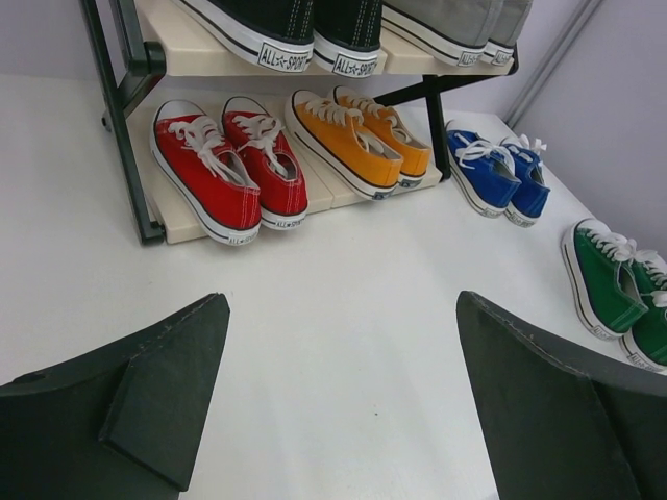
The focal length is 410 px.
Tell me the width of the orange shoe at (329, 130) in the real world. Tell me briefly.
About 8.3 centimeters across.
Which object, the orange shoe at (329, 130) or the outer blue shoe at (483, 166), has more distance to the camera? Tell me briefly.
The outer blue shoe, by depth.
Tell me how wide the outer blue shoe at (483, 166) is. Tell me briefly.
Somewhere near 10.0 centimeters.
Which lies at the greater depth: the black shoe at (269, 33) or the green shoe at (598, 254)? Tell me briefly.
Looks like the green shoe.
